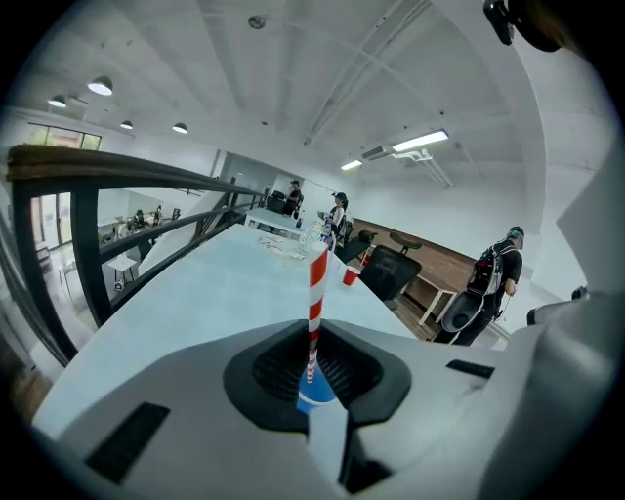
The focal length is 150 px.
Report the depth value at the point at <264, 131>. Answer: 456.2 cm.
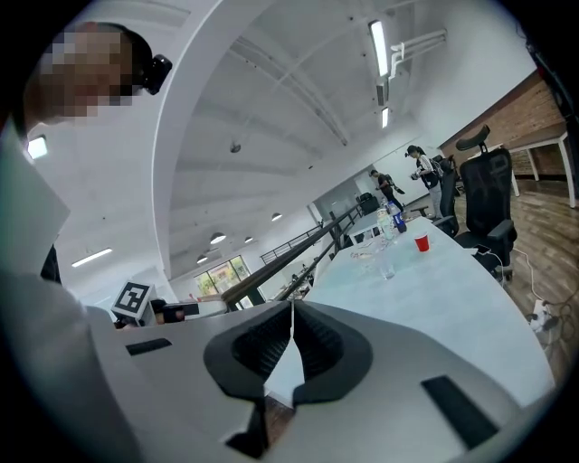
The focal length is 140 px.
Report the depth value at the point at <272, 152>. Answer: 395.9 cm.
